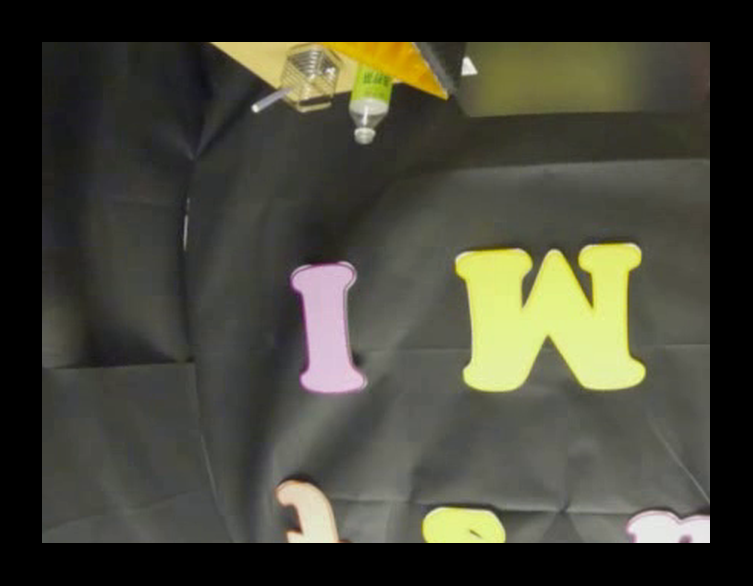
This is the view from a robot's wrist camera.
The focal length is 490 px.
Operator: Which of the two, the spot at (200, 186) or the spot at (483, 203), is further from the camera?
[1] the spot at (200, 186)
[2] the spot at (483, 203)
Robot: [1]
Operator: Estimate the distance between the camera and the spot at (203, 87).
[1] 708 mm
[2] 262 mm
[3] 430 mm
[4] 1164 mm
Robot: [4]
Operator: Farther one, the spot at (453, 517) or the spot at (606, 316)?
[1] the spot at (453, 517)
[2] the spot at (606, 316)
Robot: [1]
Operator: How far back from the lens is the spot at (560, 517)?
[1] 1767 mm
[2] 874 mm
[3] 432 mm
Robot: [2]
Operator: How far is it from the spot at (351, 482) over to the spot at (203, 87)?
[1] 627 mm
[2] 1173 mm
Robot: [2]
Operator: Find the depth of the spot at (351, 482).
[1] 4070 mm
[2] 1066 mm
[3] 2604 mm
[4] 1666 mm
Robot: [2]
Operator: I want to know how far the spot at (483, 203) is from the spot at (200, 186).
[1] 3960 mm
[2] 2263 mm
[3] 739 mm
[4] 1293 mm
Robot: [3]
